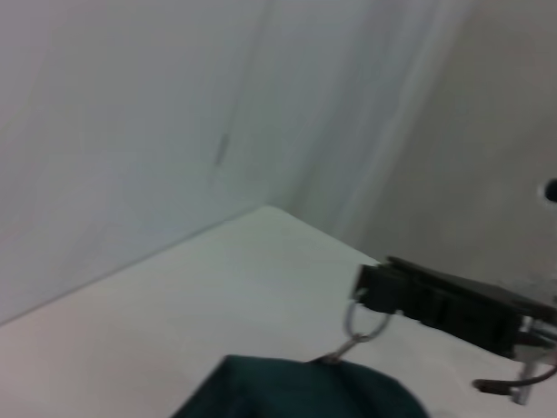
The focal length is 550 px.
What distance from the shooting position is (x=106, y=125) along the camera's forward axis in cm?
46.5

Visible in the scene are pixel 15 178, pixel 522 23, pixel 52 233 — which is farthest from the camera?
pixel 522 23

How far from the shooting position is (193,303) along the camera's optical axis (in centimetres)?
61.1

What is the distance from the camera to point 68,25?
379 millimetres

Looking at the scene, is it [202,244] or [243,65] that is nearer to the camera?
[243,65]

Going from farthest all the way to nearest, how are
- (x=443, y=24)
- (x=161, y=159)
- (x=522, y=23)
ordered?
(x=522, y=23) > (x=443, y=24) > (x=161, y=159)

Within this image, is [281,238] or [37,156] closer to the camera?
[37,156]

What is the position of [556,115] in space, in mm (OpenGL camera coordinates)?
(744, 250, -1501)

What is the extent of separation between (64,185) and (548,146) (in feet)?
4.636

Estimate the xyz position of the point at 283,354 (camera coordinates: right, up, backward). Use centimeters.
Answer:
(0.6, -15.4, -58.6)

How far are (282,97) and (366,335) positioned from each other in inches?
12.70

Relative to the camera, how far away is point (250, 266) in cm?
72.4

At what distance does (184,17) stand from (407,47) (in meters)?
0.751

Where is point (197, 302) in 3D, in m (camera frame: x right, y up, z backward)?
(-0.090, -0.104, -0.616)

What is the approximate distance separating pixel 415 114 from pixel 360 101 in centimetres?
56.0

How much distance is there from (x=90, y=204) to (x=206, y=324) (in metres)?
0.180

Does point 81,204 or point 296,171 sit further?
point 296,171

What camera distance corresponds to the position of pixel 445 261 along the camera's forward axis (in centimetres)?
170.9

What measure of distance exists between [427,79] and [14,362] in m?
1.246

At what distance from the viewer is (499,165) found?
1.584m

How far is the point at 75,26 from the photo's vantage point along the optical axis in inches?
15.13

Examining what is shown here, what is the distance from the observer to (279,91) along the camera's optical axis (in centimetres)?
71.6

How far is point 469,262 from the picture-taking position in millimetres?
1684
